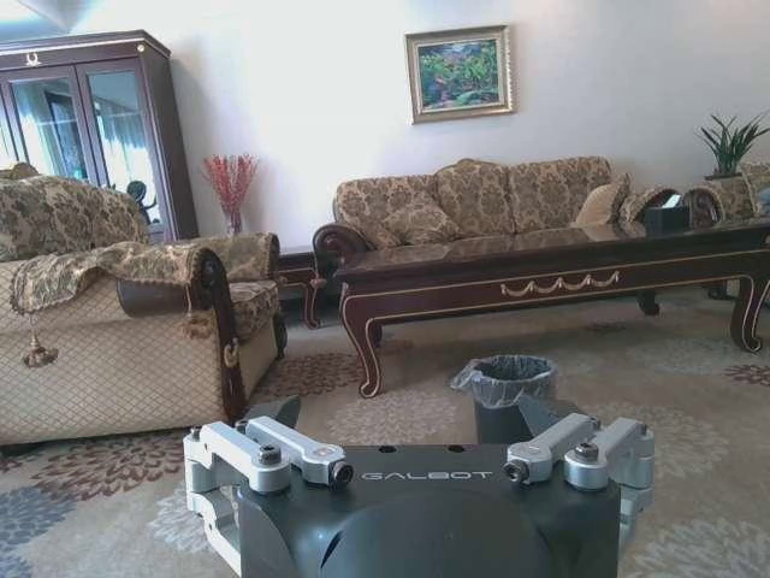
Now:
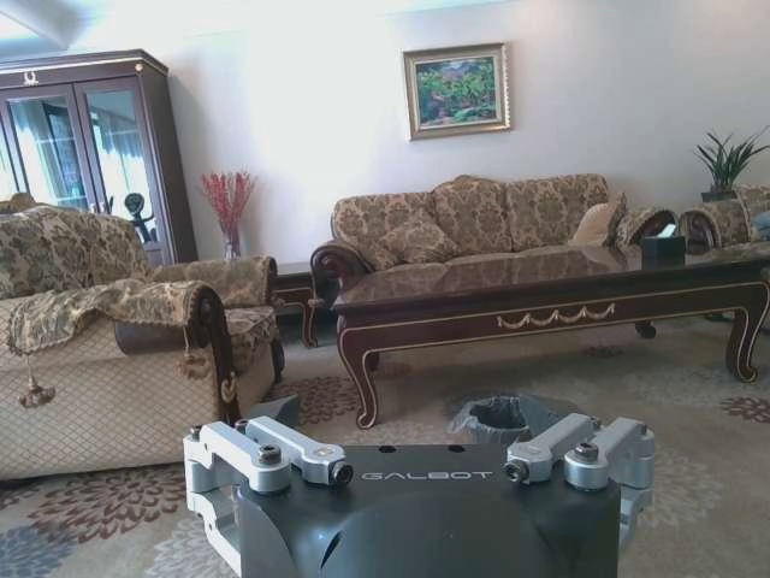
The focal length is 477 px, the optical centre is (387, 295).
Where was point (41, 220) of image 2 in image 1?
[44, 187]
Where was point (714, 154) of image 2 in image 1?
[717, 136]
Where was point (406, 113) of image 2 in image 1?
[408, 97]
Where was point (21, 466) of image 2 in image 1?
[23, 430]
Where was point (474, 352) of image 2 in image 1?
[477, 330]
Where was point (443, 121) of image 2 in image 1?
[445, 104]
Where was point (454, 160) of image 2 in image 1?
[456, 144]
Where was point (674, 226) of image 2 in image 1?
[678, 197]
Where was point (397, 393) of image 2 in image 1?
[400, 366]
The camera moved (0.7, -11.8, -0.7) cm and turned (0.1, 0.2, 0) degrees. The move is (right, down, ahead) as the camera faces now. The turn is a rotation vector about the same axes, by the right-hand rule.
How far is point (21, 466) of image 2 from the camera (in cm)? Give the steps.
Match in image 1: (23, 430)
Lens distortion: small
Corrected for the turn = (23, 430) rotated by (-0.1, -0.2, 0) degrees = (20, 431)
Shift in y = 431 - 466 = -35 px
Pixels from centre = 431 - 295 = 136 px
Depth = (focal length * move down - pixels from centre * move ahead) / shift = (477 * (-11.8) - 136 * (-0.7)) / (-35) = (-5628.6 - (-95.2)) / (-35) = -5533.4 / (-35) = 158.1 cm
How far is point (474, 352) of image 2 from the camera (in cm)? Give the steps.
Match in image 1: (477, 330)
Lens distortion: small
Corrected for the turn = (477, 330) rotated by (-0.1, -0.2, 0) degrees = (475, 331)
Shift in y = 331 - 352 = -21 px
Pixels from centre = 331 - 295 = 36 px
Depth = (focal length * move down - pixels from centre * move ahead) / shift = (477 * (-11.8) - 36 * (-0.7)) / (-21) = (-5628.6 - (-25.2)) / (-21) = -5603.4 / (-21) = 266.8 cm
